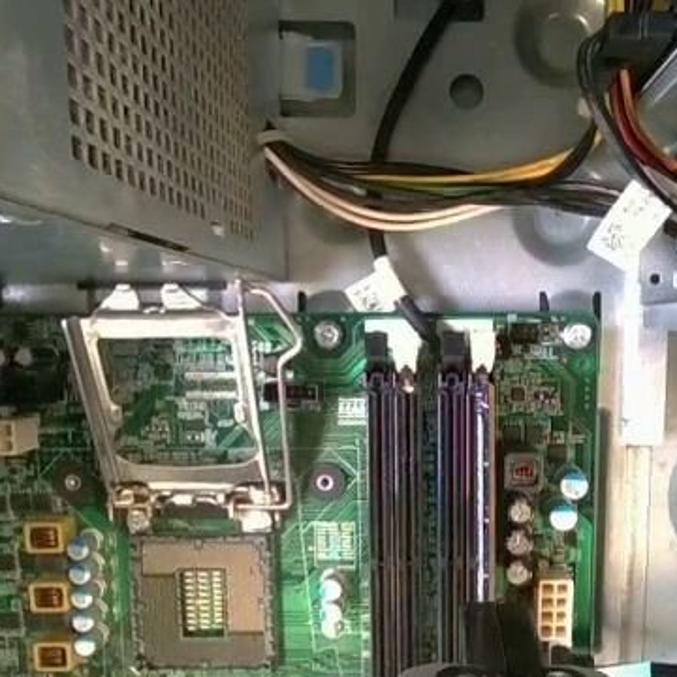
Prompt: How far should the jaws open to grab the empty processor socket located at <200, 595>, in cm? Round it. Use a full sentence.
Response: To grasp the empty processor socket located at <200, 595>, the gripper must open about 4 cm.

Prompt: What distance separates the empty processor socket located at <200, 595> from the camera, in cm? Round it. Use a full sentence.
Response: The empty processor socket located at <200, 595> is at a depth of 22 cm.

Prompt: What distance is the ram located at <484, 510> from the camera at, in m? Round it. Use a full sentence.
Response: Measured from the camera, the ram located at <484, 510> is 0.21 m away.

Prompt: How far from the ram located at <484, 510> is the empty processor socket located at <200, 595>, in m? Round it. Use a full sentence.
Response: A string stretched from the empty processor socket located at <200, 595> to the ram located at <484, 510> would measure 0.09 m.

